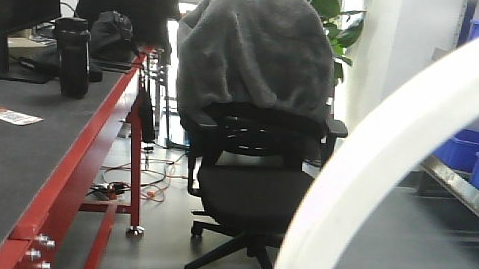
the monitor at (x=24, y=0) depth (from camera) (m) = 1.308
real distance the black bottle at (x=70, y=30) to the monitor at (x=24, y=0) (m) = 0.165
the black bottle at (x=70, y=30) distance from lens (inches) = 50.2
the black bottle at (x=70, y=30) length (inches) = 8.0
